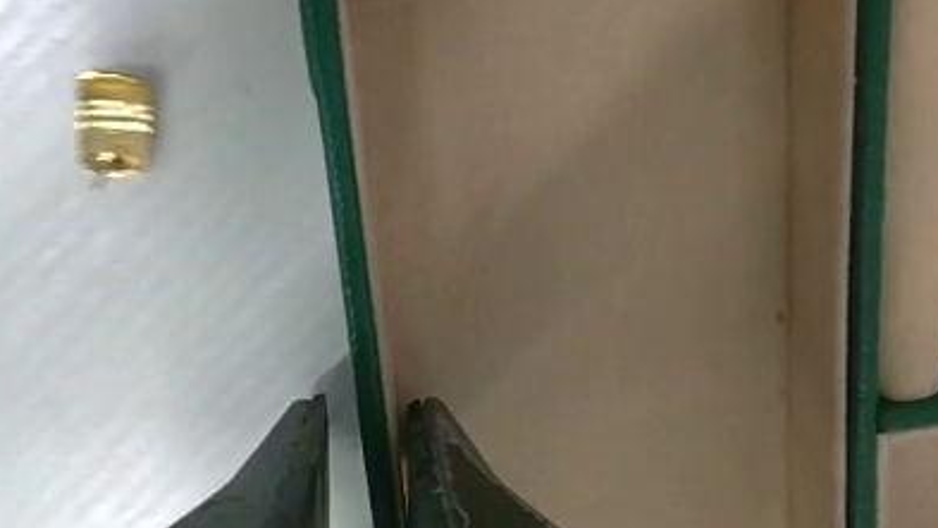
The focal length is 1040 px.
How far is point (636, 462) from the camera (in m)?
0.161
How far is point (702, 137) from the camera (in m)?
0.147
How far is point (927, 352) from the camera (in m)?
0.148
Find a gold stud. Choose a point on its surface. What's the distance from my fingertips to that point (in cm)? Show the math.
Where the fingertips would meet: pixel (363, 419), depth ≈ 15.0 cm
Gold stud: pixel (115, 101), depth ≈ 13.7 cm
Forward = object depth − fingertip depth = 13.7 − 15.0 = -1.3 cm
Right of the fingertips ≈ -3.3 cm
Down from the fingertips ≈ -4.3 cm
Total distance = √(forward² + right² + down²) = √((-1.3)² + (-3.3)² + (-4.3)²) = 5.6 cm
